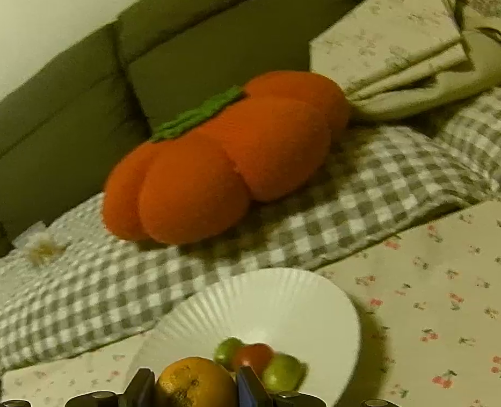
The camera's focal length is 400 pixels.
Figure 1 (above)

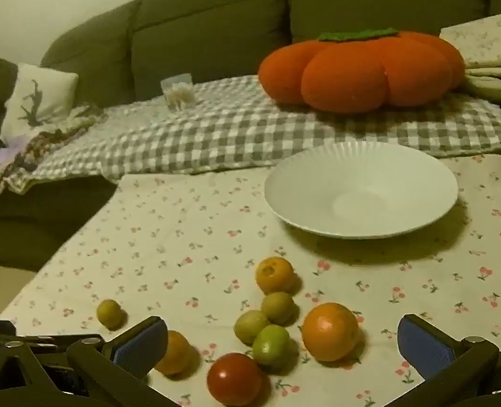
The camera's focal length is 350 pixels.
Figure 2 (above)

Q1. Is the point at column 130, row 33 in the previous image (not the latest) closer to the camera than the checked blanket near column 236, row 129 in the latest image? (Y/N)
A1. N

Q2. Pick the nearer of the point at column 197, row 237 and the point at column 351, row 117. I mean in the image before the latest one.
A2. The point at column 197, row 237

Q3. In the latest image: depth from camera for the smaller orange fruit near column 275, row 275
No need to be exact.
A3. 0.29 m

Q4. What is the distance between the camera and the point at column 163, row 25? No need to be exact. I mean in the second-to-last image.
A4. 0.90 m

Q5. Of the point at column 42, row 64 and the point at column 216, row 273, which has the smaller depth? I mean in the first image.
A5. The point at column 216, row 273

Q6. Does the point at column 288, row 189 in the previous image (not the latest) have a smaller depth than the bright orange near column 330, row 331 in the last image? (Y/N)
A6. N

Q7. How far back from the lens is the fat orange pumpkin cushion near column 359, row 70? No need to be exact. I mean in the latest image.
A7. 0.46 m

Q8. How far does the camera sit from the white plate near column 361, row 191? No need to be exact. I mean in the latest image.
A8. 0.41 m

